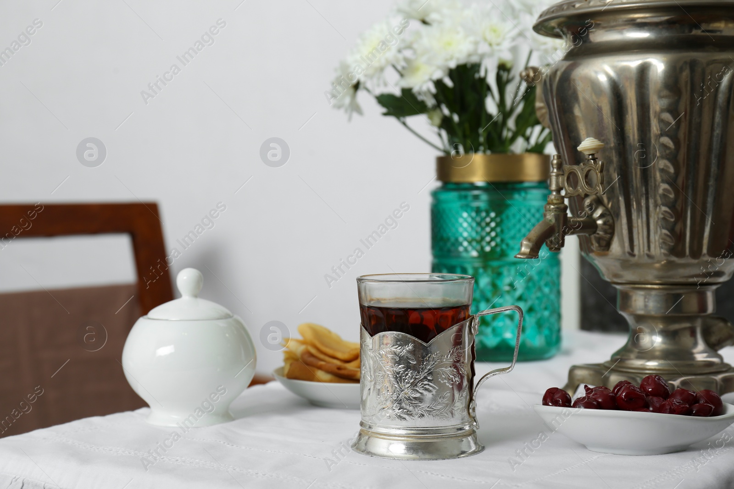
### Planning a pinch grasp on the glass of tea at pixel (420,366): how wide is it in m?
0.096 m

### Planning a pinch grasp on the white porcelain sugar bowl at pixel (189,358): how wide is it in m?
0.094 m

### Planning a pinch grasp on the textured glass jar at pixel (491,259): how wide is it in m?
0.104 m

